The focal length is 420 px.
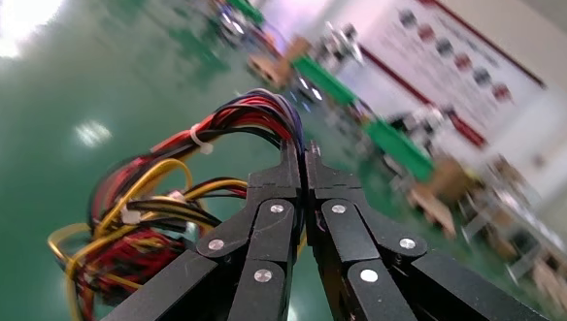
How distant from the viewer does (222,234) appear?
0.105 m

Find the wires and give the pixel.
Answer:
(150, 222)

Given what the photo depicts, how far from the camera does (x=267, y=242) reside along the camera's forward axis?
0.330 feet

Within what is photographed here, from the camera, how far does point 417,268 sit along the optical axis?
0.094m

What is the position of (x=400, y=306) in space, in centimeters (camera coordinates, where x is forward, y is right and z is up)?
(8.1, 2.2, -2.8)

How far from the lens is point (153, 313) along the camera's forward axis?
0.264 ft

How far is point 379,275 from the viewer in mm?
89

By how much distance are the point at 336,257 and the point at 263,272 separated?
19mm

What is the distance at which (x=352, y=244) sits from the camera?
0.100 meters

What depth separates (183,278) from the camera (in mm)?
90

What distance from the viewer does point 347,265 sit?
0.094 meters

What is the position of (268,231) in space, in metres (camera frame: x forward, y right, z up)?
(0.105, -0.004, -0.017)
